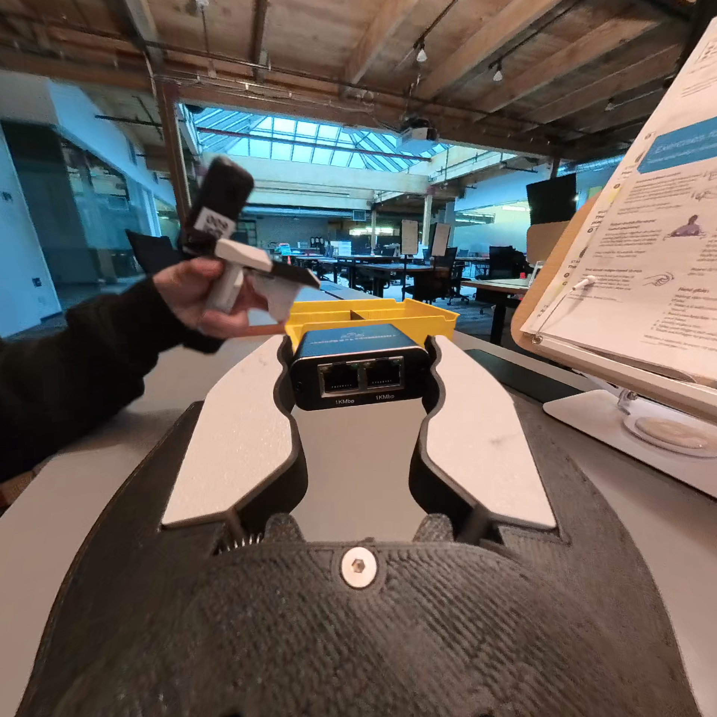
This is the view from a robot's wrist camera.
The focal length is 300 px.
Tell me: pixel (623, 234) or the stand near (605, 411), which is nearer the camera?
Pixel (623, 234).

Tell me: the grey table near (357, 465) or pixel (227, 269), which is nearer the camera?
Pixel (227, 269).

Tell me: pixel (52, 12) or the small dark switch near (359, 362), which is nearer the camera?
The small dark switch near (359, 362).

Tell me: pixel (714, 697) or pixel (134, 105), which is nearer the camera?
Pixel (714, 697).

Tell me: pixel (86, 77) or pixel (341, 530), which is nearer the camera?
Pixel (341, 530).

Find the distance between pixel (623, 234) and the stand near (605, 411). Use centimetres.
22.7 centimetres.

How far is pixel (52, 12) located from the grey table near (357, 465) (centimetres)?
594.1 centimetres.

